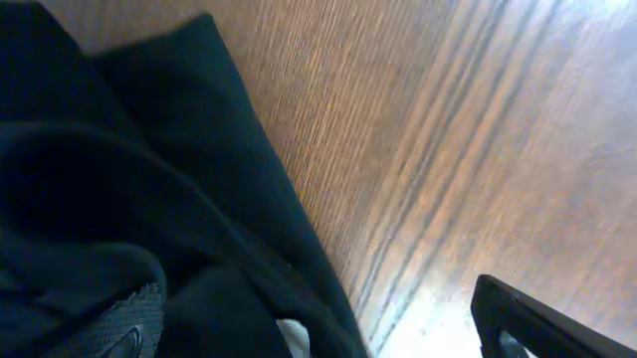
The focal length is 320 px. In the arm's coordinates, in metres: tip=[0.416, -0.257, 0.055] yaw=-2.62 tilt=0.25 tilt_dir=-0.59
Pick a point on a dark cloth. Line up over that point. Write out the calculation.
Dark cloth: at (140, 164)
Spot straight below the gripper: (331, 221)
Error right in the image ≈ -0.087 m
Error up in the image ≈ 0.027 m
Image right, in the arm's axes = (cos(yaw), sin(yaw)) = (cos(-2.62), sin(-2.62)) = (-0.867, -0.498)
Image up, in the arm's axes = (-sin(yaw), cos(yaw)) = (0.498, -0.867)
Move = error right · image right + error up · image up = -0.087 · (-0.867, -0.498) + 0.027 · (0.498, -0.867) = (0.089, 0.020) m
New position = tip + move = (0.416, -0.257) + (0.089, 0.020) = (0.505, -0.237) m
Length of the move = √(0.089² + 0.020²) = 0.091 m
Lined up before the move (within 0.02 m)? 0.091 ≥ 0.02, so no
